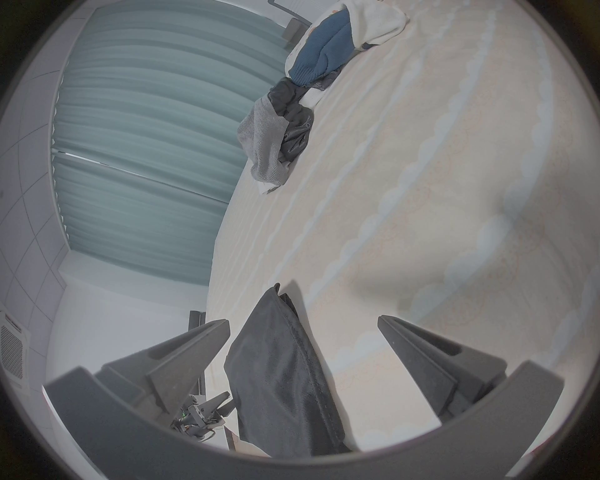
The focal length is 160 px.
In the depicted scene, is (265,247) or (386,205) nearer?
(386,205)

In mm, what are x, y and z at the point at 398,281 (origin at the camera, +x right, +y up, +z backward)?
(71, -30, -103)

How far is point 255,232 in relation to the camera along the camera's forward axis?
16.30 inches

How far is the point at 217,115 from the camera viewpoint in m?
1.013

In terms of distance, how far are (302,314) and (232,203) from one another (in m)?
1.055

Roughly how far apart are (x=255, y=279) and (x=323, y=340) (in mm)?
221

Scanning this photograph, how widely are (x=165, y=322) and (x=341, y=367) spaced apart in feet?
9.171

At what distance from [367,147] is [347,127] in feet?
0.220

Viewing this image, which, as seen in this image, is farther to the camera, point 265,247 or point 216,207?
point 216,207

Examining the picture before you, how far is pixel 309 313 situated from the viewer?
0.173 m

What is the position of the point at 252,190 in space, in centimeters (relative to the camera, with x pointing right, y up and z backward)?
(-18.5, 19.4, -59.5)

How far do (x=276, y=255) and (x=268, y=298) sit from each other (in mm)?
81

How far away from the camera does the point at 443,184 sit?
0.286 feet

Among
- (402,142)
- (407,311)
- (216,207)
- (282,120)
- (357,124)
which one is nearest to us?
(407,311)

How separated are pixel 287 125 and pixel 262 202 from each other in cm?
20.8

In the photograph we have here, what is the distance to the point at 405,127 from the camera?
11.7 centimetres

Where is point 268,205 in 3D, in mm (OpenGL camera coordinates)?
(-75, 82, -374)

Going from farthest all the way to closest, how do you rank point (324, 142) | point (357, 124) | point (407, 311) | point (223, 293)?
point (223, 293), point (324, 142), point (357, 124), point (407, 311)

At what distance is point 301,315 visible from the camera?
0.600ft

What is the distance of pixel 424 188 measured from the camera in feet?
0.326

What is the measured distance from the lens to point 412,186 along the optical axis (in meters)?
0.108

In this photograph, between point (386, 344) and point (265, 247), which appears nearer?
point (386, 344)

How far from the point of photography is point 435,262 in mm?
85
